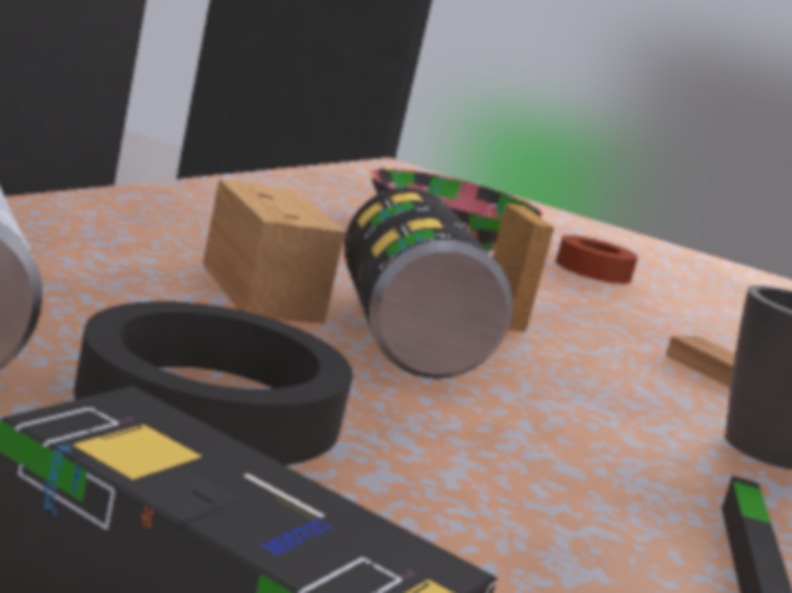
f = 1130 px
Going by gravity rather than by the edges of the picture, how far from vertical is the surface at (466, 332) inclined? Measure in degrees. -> 0
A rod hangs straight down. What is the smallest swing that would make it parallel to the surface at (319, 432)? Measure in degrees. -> 0
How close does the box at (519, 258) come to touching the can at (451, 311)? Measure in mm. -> 31
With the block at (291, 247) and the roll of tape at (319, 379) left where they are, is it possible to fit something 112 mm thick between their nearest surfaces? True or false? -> False
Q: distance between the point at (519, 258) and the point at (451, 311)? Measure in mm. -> 130
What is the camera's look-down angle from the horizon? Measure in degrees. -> 15
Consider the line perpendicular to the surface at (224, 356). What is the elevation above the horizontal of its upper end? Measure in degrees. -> 0
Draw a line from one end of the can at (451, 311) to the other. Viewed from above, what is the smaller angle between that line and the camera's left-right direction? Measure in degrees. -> 81
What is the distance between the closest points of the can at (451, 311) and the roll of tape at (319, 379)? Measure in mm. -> 47
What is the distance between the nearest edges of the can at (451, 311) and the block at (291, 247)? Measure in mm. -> 9
